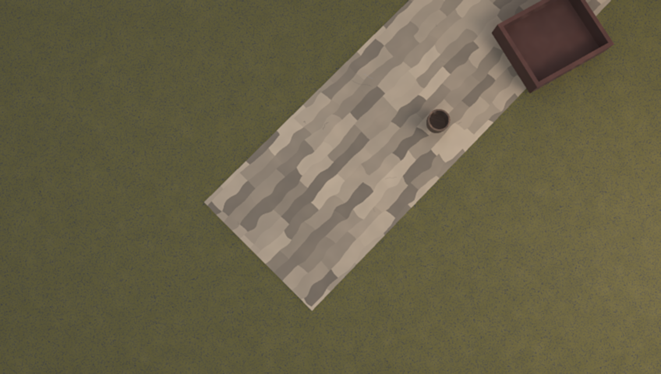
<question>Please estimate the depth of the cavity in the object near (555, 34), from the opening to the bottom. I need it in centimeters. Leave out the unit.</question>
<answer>2.2</answer>
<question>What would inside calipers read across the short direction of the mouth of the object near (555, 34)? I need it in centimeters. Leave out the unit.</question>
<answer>9.0</answer>
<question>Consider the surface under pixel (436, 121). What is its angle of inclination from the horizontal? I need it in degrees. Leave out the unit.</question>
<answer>0</answer>
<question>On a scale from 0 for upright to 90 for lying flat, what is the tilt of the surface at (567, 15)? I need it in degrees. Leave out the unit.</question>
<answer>90</answer>
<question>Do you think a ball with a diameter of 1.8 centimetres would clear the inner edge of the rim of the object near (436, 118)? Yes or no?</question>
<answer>Yes</answer>
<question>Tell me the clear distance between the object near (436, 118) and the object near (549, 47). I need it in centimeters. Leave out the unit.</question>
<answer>12.0</answer>
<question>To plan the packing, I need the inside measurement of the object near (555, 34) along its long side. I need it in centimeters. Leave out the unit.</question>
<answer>11.1</answer>
